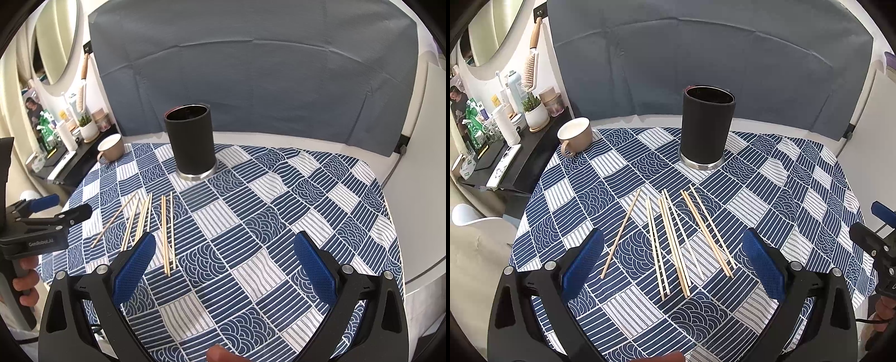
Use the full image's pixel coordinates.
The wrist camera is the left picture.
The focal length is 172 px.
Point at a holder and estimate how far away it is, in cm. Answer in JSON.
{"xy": [192, 144], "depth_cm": 36.2}
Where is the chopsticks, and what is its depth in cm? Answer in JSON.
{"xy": [165, 231], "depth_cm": 33.0}
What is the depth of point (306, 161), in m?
0.440
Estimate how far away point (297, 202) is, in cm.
36.0
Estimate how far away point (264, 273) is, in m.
0.262
